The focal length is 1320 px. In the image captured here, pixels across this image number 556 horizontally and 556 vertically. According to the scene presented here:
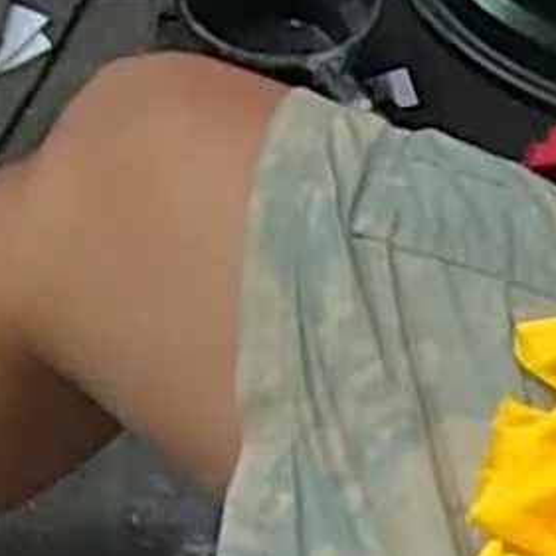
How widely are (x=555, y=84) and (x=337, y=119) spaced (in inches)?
21.83

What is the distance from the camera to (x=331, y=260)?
1.350 ft

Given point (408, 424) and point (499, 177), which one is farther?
point (499, 177)

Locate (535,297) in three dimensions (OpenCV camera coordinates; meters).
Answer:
(0.078, 0.006, 0.403)

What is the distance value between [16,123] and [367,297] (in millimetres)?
572

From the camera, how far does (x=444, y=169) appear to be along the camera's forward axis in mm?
438

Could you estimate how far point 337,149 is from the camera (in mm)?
438

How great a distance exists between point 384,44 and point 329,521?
61.7cm

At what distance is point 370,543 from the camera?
389 millimetres

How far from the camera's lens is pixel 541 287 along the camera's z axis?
16.02 inches

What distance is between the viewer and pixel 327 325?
40.3cm

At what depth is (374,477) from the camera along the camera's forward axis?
0.383m

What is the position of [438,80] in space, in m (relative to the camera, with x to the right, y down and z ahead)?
(0.116, -0.144, 0.961)

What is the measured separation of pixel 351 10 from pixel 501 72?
0.120 m

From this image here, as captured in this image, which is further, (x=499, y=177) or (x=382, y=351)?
(x=499, y=177)

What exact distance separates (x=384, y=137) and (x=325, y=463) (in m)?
0.116

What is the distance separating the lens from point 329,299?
40.5 centimetres

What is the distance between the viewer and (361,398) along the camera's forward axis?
0.391 m

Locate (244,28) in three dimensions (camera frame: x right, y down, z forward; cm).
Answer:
(-2.4, -17.7, 93.5)

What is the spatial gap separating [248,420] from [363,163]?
9.3 cm
